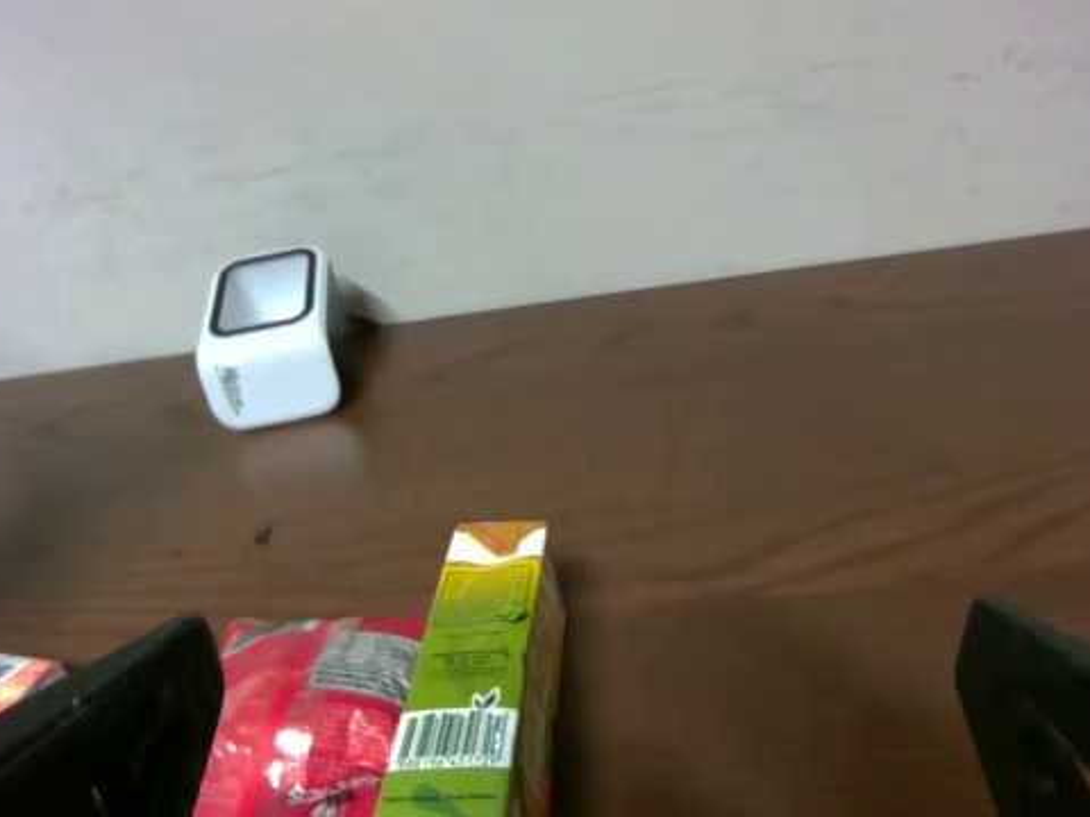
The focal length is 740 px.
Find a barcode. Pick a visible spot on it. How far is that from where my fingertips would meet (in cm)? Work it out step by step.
Where the fingertips would meet: at (573, 676), depth ≈ 9.5 cm
Barcode: at (453, 738), depth ≈ 21.5 cm
Forward = object depth - fingertip depth = 21.5 - 9.5 = 12.0 cm
Right of the fingertips ≈ -3.5 cm
Down from the fingertips ≈ 6.3 cm
Total distance = sqrt(forward^2 + right^2 + down^2) = sqrt(12.0^2 + (-3.5)^2 + 6.3^2) = 14.0 cm
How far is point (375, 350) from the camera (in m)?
0.59
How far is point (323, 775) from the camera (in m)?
0.24
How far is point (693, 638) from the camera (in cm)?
30.3
